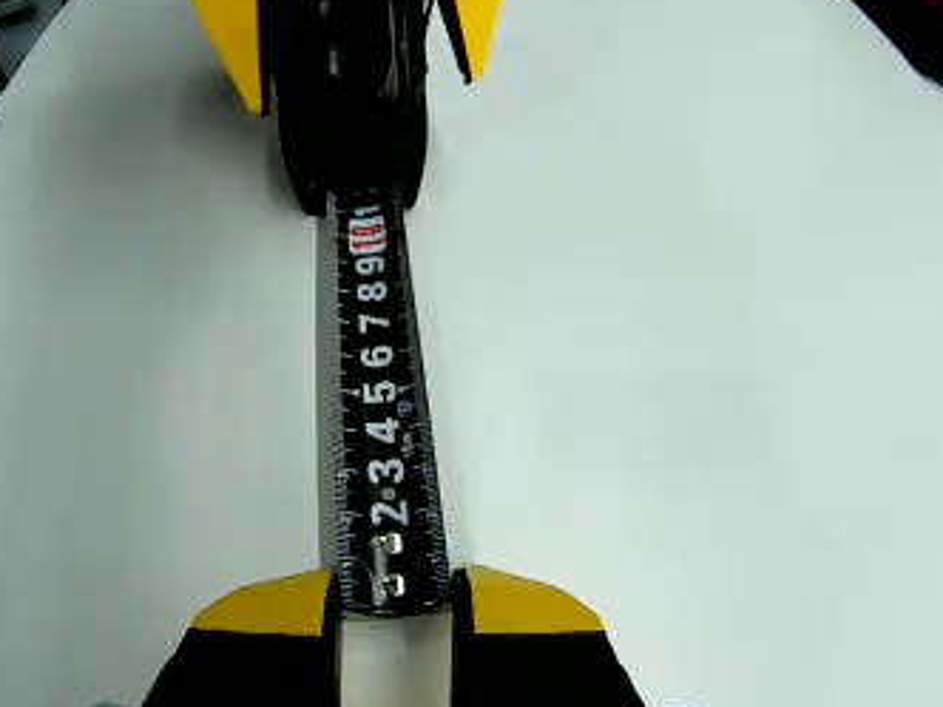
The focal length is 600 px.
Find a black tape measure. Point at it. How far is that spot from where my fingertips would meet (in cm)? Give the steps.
Where the fingertips would meet: at (415, 548), depth ~ 12.5 cm
Black tape measure: at (387, 495), depth ~ 12.8 cm
Forward = object depth - fingertip depth = 12.8 - 12.5 = 0.3 cm
Right of the fingertips ~ -0.6 cm
Down from the fingertips ~ -1.2 cm
Total distance = sqrt(forward**2 + right**2 + down**2) = sqrt(0.3**2 + (-0.6)**2 + (-1.2)**2) = 1.4 cm
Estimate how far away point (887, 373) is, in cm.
15.1
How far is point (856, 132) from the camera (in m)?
0.22
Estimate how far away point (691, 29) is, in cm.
26.6
